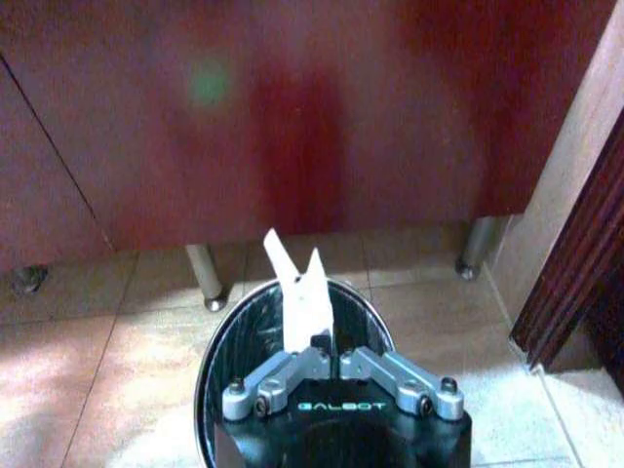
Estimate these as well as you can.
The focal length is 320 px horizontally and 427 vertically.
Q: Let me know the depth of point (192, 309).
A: about 76.2 cm
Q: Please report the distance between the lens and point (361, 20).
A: about 39.3 cm
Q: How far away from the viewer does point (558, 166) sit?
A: about 51.3 cm
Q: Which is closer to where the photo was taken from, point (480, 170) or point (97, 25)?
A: point (97, 25)
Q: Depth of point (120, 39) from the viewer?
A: about 38.7 cm
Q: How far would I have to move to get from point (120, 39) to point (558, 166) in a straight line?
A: about 65.9 cm
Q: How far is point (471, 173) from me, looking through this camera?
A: about 53.3 cm
